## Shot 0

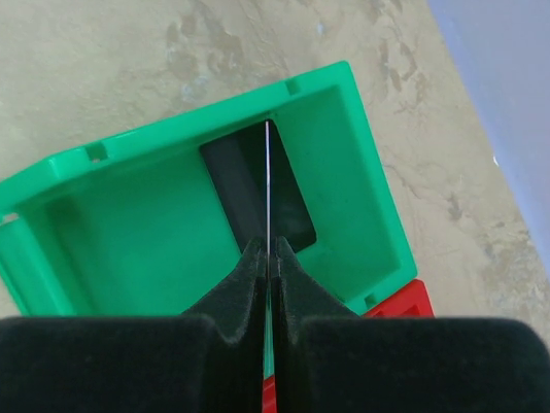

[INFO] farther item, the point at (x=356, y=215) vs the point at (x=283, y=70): The point at (x=283, y=70)
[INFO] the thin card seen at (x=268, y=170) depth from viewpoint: 25 centimeters
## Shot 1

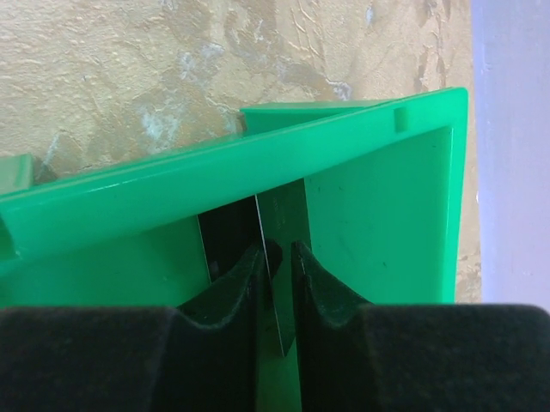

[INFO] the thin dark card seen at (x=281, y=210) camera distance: 16 centimeters
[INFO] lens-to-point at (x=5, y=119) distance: 10 centimeters
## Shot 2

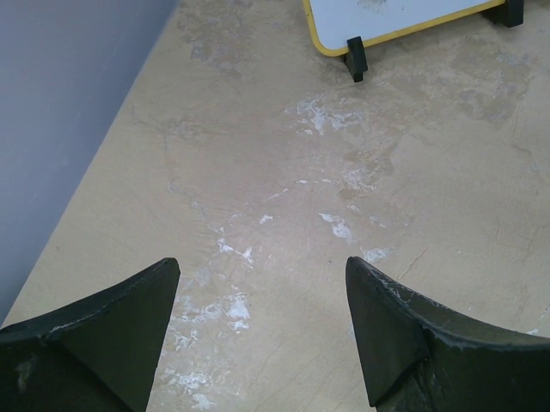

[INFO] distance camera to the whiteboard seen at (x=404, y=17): 31 centimeters
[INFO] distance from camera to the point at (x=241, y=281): 32 centimeters
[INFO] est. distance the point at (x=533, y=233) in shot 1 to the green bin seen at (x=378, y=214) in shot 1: 24 centimeters
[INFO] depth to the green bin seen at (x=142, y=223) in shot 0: 23 centimeters
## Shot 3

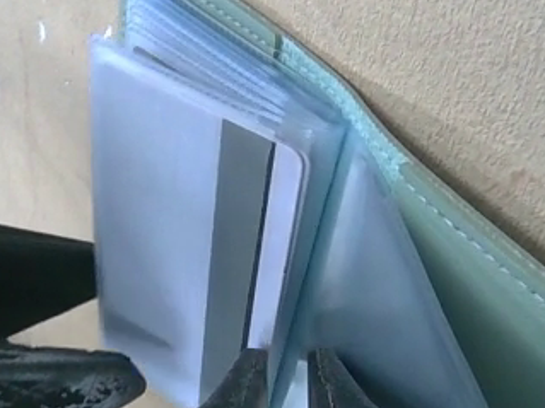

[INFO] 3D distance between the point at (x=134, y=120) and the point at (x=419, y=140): 7 centimeters
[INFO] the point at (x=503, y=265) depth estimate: 10 centimeters
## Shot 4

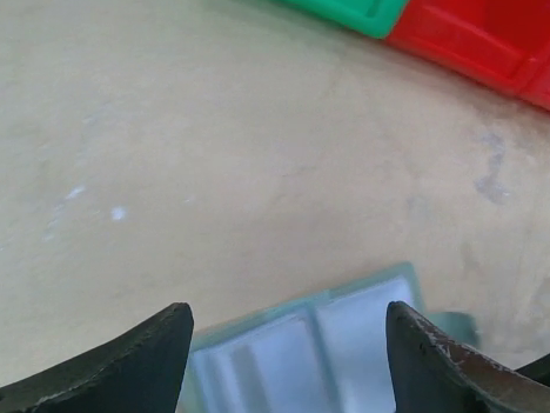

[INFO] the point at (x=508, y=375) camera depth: 8 centimeters
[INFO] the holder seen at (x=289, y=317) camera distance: 26 centimeters
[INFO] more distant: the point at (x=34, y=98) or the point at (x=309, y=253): The point at (x=309, y=253)
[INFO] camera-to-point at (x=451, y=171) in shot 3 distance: 11 centimeters
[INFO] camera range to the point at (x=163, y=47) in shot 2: 40 centimeters
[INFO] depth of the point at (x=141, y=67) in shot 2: 40 centimeters
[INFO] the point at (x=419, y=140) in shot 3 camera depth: 12 centimeters
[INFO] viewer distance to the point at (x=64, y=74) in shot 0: 21 centimeters
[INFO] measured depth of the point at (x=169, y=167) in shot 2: 36 centimeters
